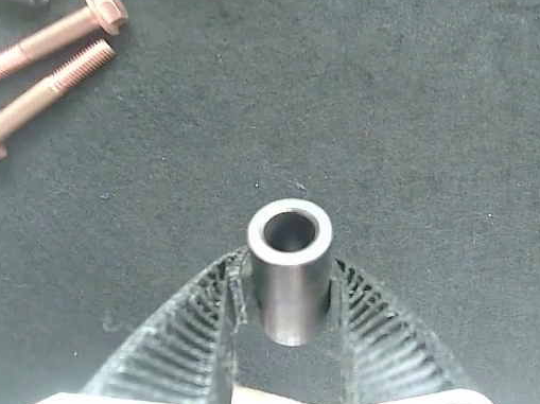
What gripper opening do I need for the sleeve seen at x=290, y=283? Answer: The true width of the sleeve seen at x=290, y=283 is 1.9 cm.
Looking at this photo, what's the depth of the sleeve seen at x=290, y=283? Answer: From the viewpoint of this photo, the sleeve seen at x=290, y=283 is 11.0 cm away.
